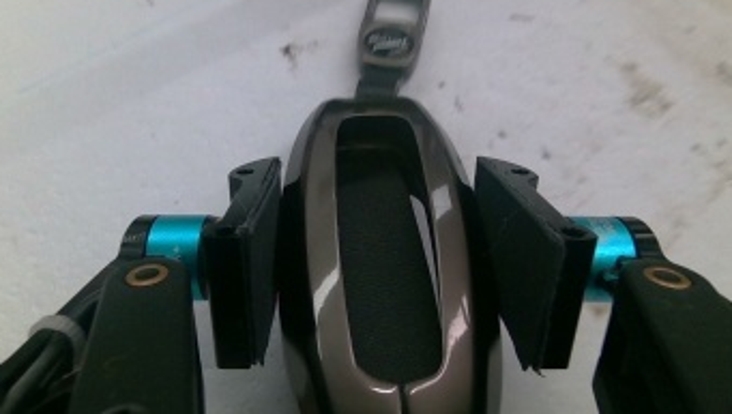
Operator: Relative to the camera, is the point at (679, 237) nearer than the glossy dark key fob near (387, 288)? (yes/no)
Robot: No.
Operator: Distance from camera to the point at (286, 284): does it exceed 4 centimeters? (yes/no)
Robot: Yes.
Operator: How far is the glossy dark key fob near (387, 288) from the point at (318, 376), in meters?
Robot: 0.020
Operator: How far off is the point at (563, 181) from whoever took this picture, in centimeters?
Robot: 13.9
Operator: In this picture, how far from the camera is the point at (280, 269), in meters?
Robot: 0.094
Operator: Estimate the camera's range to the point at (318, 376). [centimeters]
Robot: 7.9
